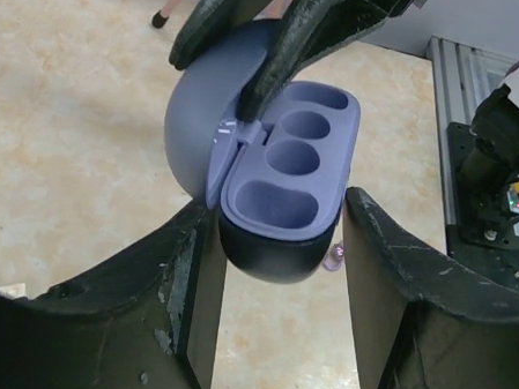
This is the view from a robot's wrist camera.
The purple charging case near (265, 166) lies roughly 3 centimetres from the fingertips.
